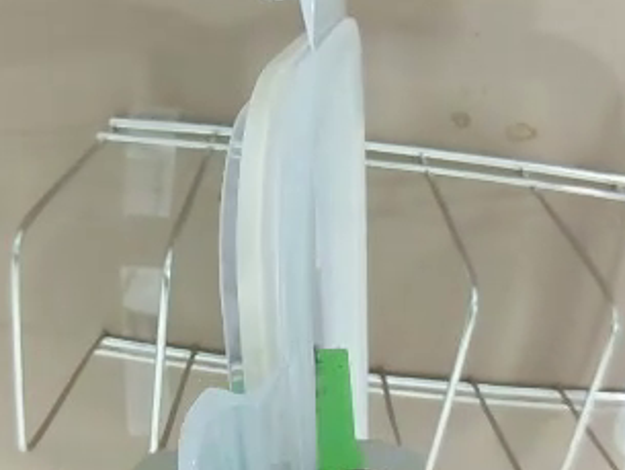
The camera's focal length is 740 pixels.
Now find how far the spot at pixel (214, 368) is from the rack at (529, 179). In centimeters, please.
Between the rack at (529, 179) and the spot at pixel (214, 368), the distance is 13.9 cm.
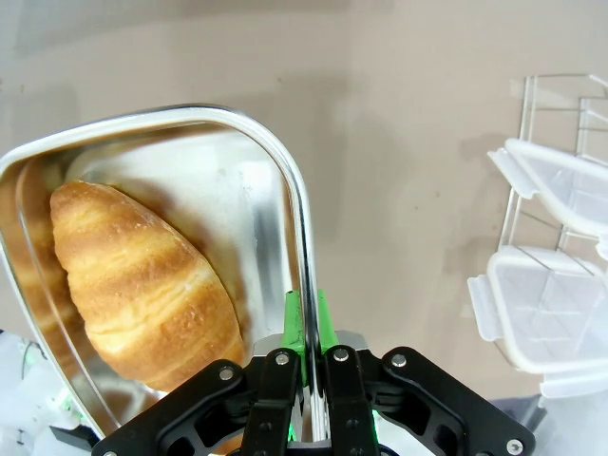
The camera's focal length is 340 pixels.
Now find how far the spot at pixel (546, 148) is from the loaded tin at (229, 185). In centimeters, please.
Between the loaded tin at (229, 185) and the spot at pixel (546, 148), the distance is 30.9 cm.
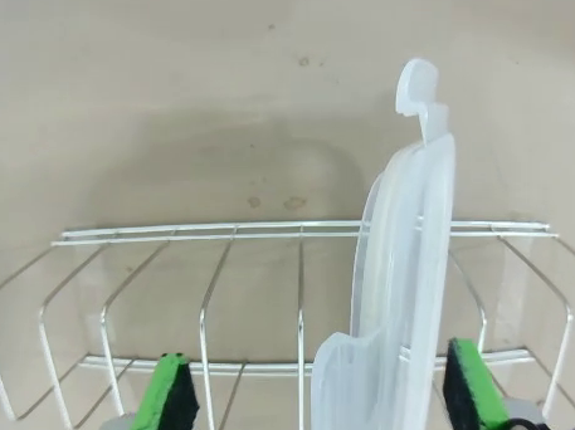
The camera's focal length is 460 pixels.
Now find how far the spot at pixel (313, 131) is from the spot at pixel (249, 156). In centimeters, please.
Between the spot at pixel (249, 156) and the spot at pixel (313, 131), the distance is 3.8 cm.
